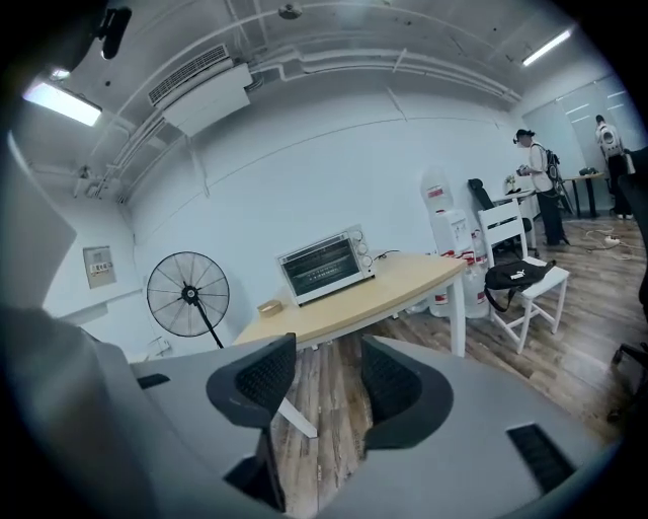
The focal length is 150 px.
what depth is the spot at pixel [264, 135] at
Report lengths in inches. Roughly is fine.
56

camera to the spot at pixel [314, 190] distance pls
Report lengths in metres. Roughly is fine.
1.50

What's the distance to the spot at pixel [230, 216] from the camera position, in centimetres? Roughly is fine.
151

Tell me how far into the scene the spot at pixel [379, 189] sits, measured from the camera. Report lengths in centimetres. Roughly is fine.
150

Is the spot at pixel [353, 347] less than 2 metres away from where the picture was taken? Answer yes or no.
yes

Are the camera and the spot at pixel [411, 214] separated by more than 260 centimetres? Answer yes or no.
no

